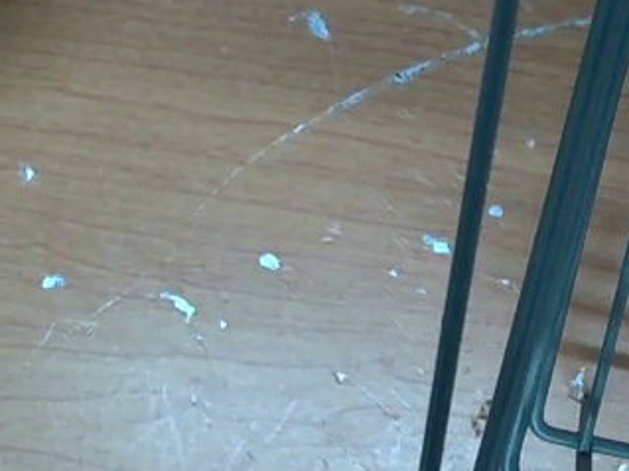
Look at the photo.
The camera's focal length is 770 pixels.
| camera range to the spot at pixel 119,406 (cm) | 20.5 |
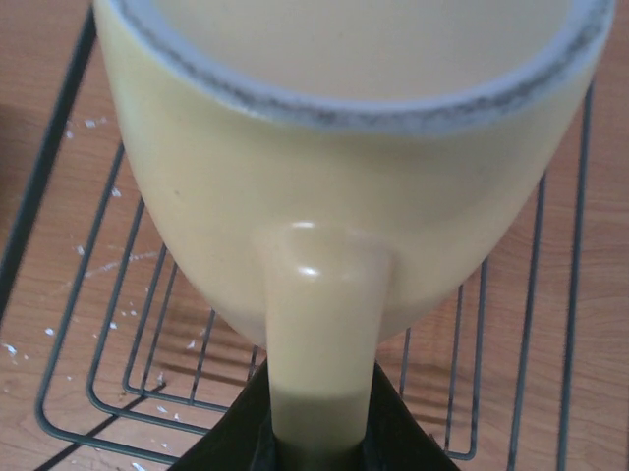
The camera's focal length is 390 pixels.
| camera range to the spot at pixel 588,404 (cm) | 24.9 |
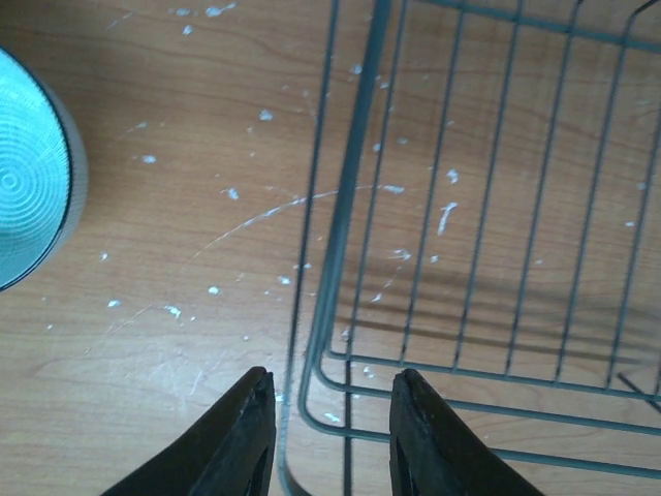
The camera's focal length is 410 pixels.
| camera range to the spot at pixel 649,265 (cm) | 24.4 |
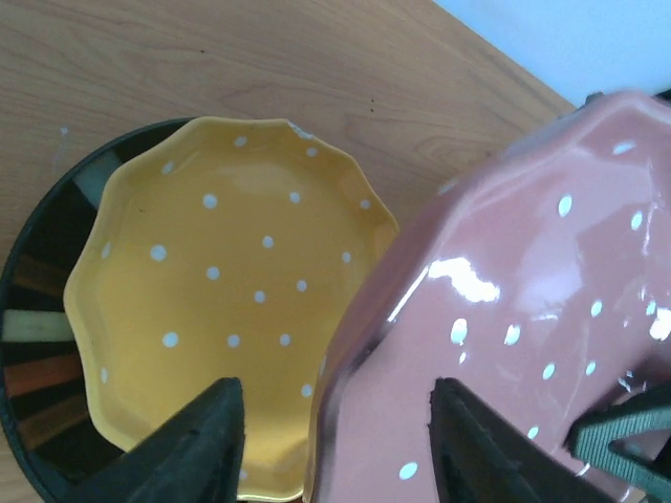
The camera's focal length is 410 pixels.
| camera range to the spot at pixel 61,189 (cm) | 16.9 |
